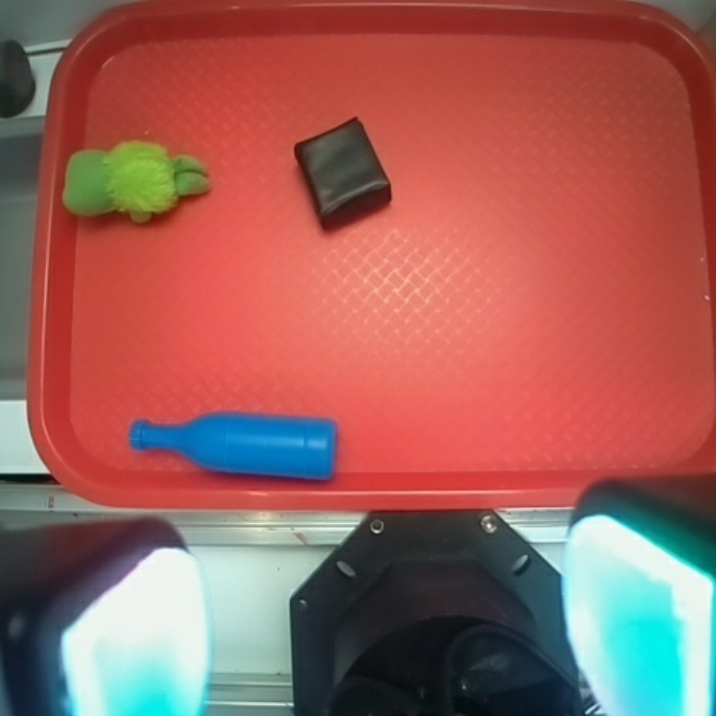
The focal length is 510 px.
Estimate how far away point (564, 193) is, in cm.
29.0
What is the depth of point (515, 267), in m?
0.287
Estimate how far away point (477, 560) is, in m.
0.263
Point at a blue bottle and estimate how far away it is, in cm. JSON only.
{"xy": [238, 448], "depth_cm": 25.7}
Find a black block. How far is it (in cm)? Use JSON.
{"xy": [344, 170], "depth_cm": 26.4}
